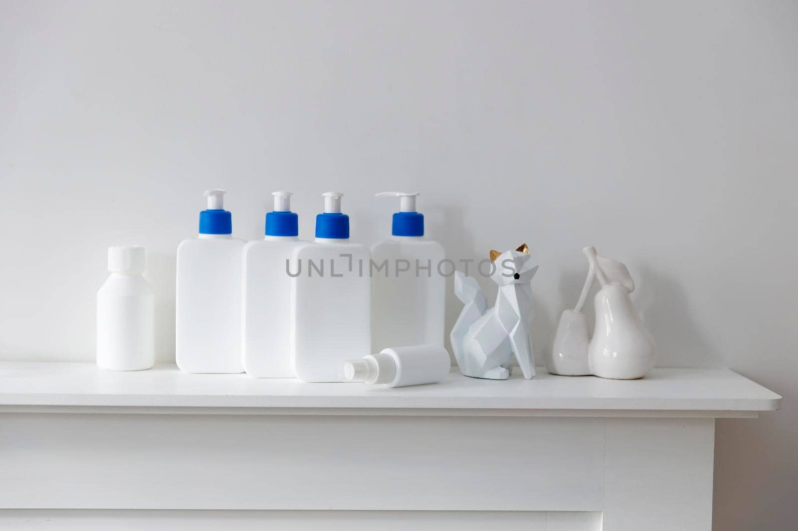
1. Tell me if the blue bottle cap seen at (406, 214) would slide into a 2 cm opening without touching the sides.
Nope
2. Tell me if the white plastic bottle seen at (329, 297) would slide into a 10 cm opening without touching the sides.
Yep
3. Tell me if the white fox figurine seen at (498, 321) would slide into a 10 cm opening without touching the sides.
Yep
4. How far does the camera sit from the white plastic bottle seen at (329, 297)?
102.7 cm
